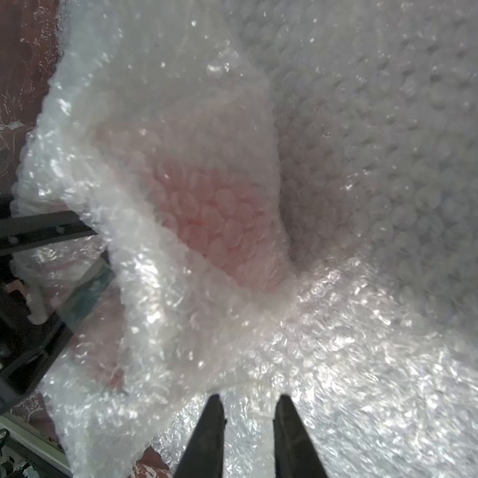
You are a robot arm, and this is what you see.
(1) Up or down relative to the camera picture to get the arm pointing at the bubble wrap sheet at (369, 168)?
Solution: up
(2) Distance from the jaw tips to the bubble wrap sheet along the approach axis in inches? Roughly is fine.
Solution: 3
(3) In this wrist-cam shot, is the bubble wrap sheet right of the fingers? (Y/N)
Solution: Y
